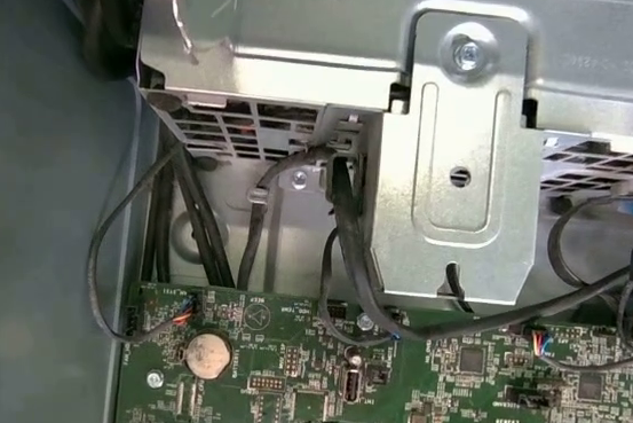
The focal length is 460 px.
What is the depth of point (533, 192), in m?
0.13
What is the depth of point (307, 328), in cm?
21.1
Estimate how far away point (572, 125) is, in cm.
13.5
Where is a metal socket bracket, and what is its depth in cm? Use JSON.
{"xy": [455, 182], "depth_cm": 13.1}
